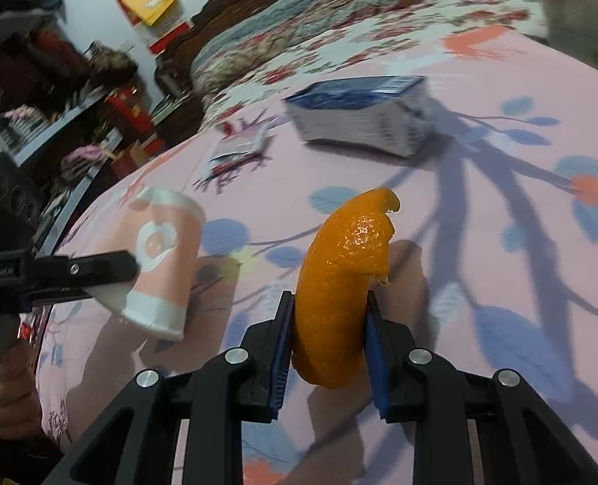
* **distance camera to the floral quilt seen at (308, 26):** 117.5 centimeters.
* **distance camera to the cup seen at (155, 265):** 15.9 centimeters.
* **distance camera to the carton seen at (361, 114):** 18.4 centimeters.
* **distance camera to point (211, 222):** 25.6 centimeters.
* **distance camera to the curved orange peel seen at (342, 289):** 9.9 centimeters.
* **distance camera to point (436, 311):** 11.9 centimeters.
